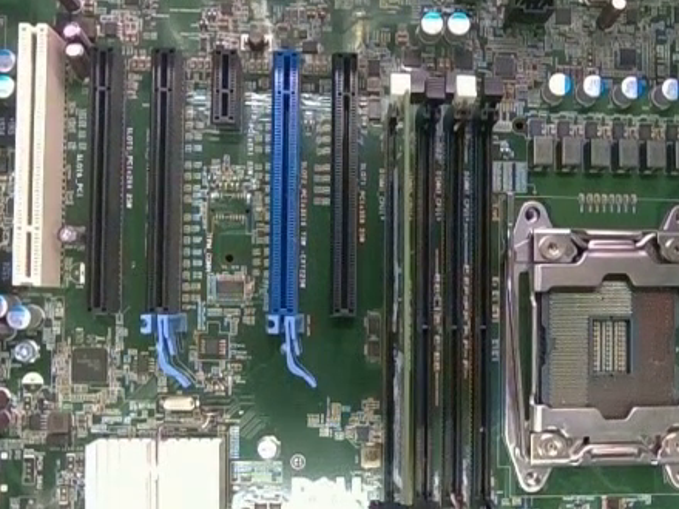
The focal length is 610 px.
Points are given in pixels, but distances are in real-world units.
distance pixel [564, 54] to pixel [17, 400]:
9.0 inches.
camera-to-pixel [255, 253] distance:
8.5 inches.
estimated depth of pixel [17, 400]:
8.3 inches.
